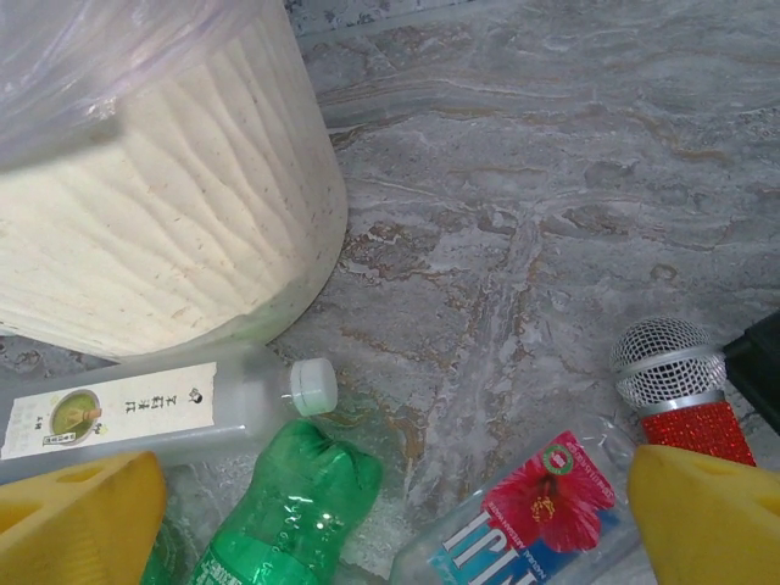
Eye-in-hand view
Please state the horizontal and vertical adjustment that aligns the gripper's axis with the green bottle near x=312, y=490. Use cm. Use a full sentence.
In the gripper frame, pointing the fingers straight at the green bottle near x=312, y=490 calls for a shift of 3.7 centimetres to the left and 10.3 centimetres down.
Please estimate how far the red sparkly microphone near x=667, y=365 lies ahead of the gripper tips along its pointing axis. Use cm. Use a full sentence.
Along where the gripper points, the separation between its tips and the red sparkly microphone near x=667, y=365 is 11.1 centimetres.
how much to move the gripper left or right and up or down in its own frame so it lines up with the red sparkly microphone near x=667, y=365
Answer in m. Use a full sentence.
The sideways and vertical offset from the gripper's axis to the red sparkly microphone near x=667, y=365 is 0.125 metres to the right and 0.049 metres down.
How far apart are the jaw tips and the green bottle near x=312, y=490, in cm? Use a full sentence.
The gap from the gripper tips to the green bottle near x=312, y=490 is around 14.1 centimetres.
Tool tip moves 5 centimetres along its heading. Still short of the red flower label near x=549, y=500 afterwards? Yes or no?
Yes.
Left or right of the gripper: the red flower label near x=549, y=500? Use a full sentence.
Compared with the jaws, the red flower label near x=549, y=500 is off to the right.
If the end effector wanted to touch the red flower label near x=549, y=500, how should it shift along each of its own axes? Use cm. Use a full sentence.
The TCP reaches the red flower label near x=549, y=500 after a tool-frame translation of 6.5 centimetres to the right, 9.1 centimetres down and 7.2 centimetres forward.
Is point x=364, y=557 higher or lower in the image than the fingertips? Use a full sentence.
Point x=364, y=557 is lower in the image.
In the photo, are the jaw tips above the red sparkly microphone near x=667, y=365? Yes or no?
No.
